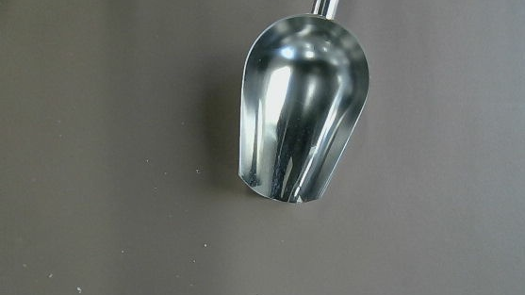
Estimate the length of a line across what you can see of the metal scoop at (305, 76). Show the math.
Physical size ≈ 9.5 cm
Edge pixels: (243, 72), (368, 82)
Size in the image = sqrt((368 - 243)^2 + (82 - 72)^2) = 125 px
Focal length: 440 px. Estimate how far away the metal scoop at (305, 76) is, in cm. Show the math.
Depth = focal length * physical size / size in the image = 440 * 9.5 / 125 = 33.4 cm
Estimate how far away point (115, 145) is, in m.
0.367
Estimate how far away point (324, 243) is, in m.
0.364
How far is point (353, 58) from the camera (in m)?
0.327
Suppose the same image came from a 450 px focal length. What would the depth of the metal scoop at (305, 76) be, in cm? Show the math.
Depth = focal length * physical size / size in the image = 450 * 9.5 / 125 = 34.2 cm
